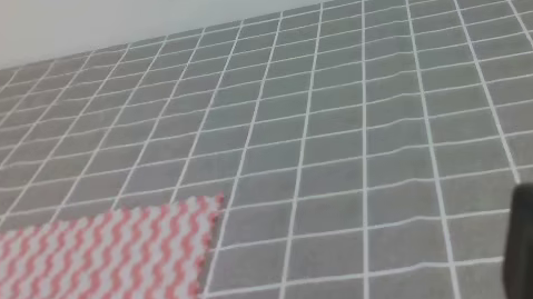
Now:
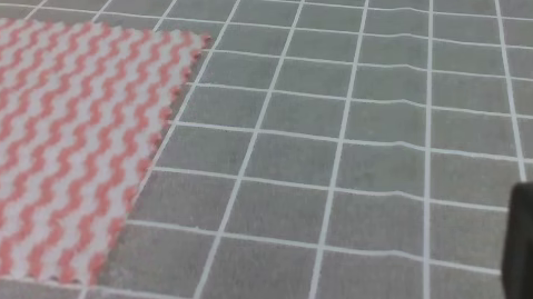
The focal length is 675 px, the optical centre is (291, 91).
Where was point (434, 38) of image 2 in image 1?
[434, 144]
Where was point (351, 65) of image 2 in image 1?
[361, 191]
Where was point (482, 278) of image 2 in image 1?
out of view
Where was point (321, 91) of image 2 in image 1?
[337, 227]
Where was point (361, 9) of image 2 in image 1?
[360, 131]
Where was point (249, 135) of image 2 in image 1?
[277, 290]
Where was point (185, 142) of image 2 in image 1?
out of view
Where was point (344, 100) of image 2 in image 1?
[361, 230]
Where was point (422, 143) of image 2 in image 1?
[445, 259]
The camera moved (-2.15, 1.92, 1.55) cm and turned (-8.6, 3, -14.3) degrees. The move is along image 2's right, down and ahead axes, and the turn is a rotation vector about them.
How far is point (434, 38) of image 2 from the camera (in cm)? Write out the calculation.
Match in image 1: (434, 144)
Lens distortion: small
With the camera's turn undone = (434, 144) rotated by (8.6, -3, 14.3) degrees = (393, 72)
Parallax in x = 393 - 434 = -41 px
Pixels from centre = 393 - 291 = 102 px
Depth = (focal length * move right - pixels from centre * move ahead) / parallax = (675 * (-2.15) - 102 * 1.55) / (-41) = (-1451.25 - 158.1) / (-41) = -1609.35 / (-41) = 39.3 cm
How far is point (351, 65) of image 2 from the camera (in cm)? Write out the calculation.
Match in image 1: (361, 191)
Lens distortion: small
With the camera's turn undone = (361, 191) rotated by (8.6, -3, 14.3) degrees = (311, 99)
Parallax in x = 311 - 351 = -40 px
Pixels from centre = 311 - 291 = 20 px
Depth = (focal length * move right - pixels from centre * move ahead) / parallax = (675 * (-2.15) - 20 * 1.55) / (-40) = (-1451.25 - 31) / (-40) = -1482.25 / (-40) = 37.1 cm
